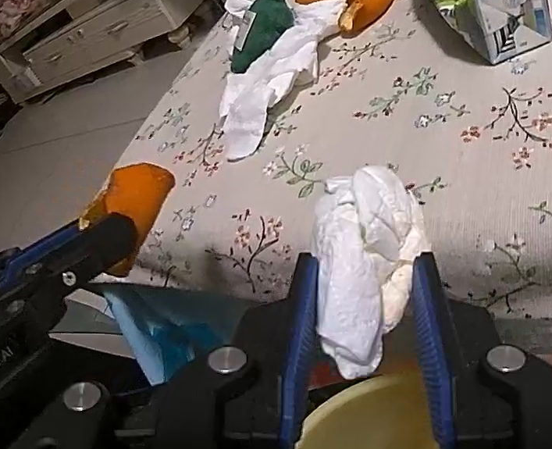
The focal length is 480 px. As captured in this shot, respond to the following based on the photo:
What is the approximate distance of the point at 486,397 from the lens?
0.072 meters

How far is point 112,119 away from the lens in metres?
1.700

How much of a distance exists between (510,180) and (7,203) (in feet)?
6.789

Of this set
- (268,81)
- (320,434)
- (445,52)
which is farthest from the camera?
(320,434)

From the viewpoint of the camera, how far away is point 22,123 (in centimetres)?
246.0

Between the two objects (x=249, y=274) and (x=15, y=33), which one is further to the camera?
(x=15, y=33)

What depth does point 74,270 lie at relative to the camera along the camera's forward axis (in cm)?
16.3

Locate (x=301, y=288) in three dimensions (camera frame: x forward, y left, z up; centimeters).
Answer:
(10.8, -0.6, -1.4)

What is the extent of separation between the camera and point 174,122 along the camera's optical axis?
36.7 centimetres

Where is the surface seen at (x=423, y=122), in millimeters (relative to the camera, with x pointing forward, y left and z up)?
(230, -74, 51)

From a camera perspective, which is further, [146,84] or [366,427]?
[146,84]

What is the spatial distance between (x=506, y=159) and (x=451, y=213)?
1.39 inches

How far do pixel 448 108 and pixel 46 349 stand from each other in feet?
0.681

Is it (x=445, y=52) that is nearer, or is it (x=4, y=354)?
(x=4, y=354)

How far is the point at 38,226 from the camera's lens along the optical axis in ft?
4.963

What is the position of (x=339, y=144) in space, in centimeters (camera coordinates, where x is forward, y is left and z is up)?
(25.3, -3.4, 4.2)

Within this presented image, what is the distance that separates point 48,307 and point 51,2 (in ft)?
7.434

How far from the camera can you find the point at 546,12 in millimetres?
208

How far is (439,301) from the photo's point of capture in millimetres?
97

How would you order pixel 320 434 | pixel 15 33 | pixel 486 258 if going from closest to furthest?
pixel 486 258, pixel 320 434, pixel 15 33

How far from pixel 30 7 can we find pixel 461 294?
2.522 meters

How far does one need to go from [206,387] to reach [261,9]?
12.43 inches

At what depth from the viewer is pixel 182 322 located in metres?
0.369
